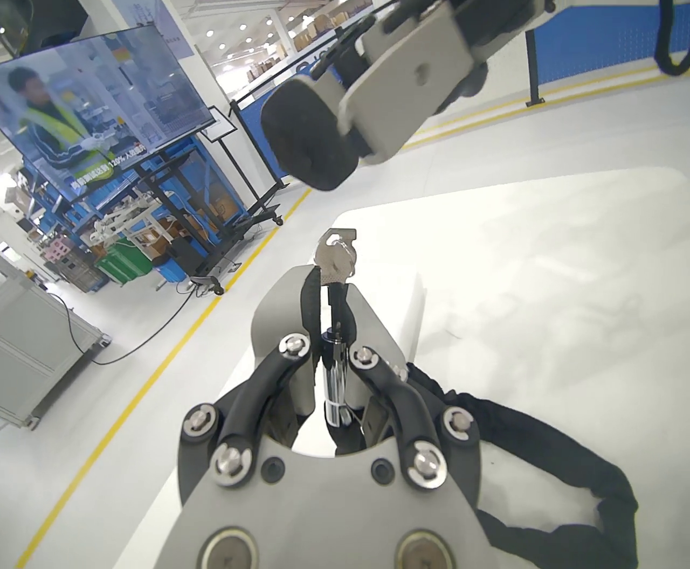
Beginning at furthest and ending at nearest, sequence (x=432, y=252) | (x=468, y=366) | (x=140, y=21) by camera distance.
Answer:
(x=140, y=21) > (x=432, y=252) > (x=468, y=366)

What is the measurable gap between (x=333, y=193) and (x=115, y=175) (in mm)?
1745

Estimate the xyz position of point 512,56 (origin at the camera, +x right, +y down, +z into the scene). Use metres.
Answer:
(1.461, -1.861, 1.882)

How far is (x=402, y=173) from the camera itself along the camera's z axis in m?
2.170

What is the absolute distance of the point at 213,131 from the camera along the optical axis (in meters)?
2.400

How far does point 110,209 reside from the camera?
3.224m

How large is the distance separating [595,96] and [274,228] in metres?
2.805

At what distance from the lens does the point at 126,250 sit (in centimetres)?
349.9

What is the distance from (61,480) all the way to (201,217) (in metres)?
2.286

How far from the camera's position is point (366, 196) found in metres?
2.152

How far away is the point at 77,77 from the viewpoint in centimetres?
142.3

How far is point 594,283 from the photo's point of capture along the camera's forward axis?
0.267 meters

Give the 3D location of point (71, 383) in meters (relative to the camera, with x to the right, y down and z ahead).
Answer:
(-2.321, 0.847, 2.152)

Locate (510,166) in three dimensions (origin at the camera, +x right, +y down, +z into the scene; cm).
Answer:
(112.8, -76.4, 155.2)

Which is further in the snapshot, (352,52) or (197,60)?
(197,60)

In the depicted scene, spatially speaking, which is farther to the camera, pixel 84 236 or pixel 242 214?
pixel 84 236

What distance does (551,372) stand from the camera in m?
0.228

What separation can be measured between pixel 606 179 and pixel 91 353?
354.5 centimetres

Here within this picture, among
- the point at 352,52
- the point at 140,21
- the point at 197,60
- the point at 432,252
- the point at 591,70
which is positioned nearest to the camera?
the point at 352,52

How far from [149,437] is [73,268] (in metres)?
4.771

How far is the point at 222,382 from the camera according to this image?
4.348 feet

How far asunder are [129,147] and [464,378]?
2347 millimetres

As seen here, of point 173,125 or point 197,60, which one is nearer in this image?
point 173,125
